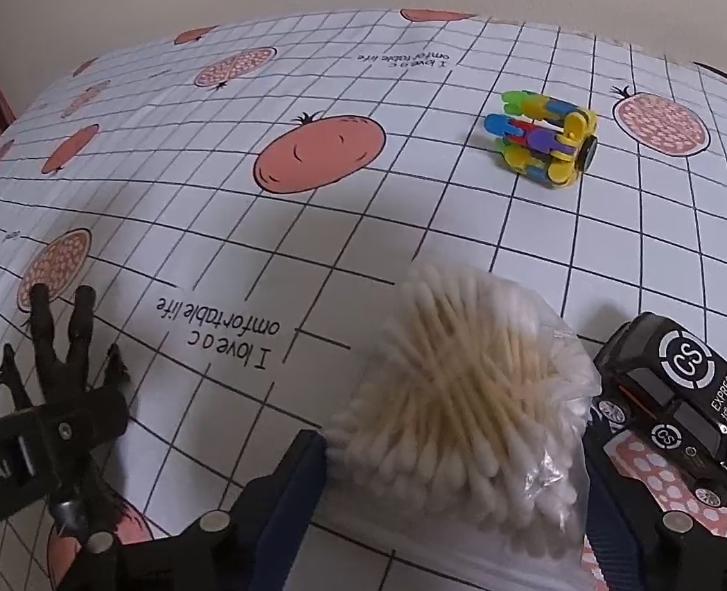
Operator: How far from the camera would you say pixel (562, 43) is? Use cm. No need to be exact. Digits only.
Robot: 25
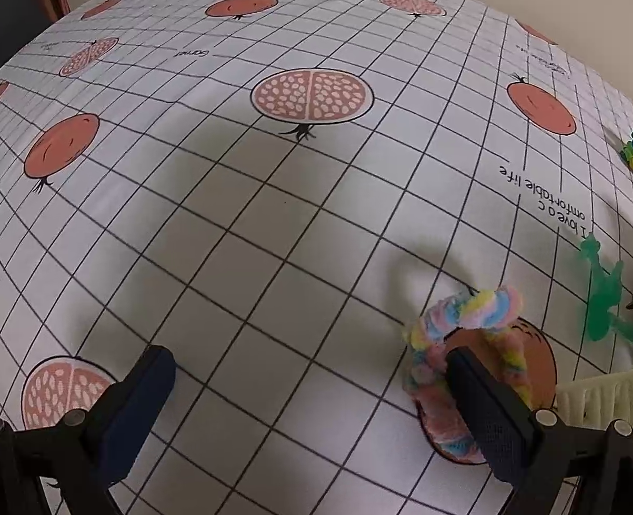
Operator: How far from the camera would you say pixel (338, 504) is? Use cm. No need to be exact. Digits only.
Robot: 9
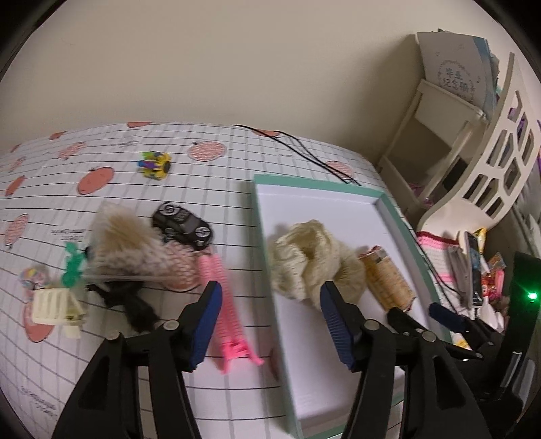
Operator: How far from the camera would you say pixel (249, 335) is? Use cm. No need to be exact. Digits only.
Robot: 17
